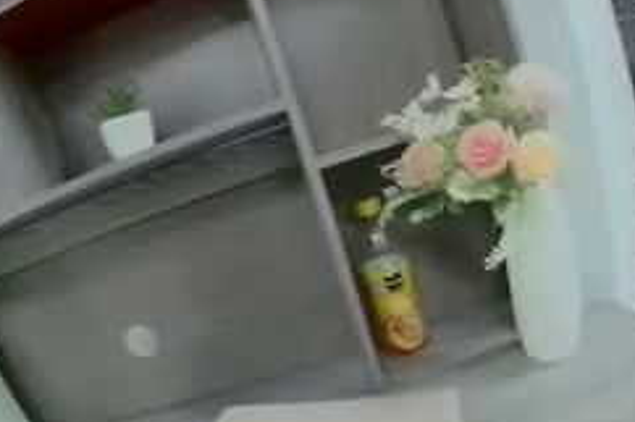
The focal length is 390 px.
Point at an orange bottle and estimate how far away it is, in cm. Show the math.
Position in the image: (389, 294)
Opposite edges: (366, 199), (405, 354)
Span in pixels = sqrt((405 - 366)^2 + (354 - 199)^2) = 160 px
Real span ≈ 20.2 cm
Distance = focal length * real span / span in pixels = 390 * 20.2 / 160 = 49.2 cm
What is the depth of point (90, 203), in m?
0.477
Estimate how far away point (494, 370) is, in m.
0.411
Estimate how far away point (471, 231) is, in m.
0.538
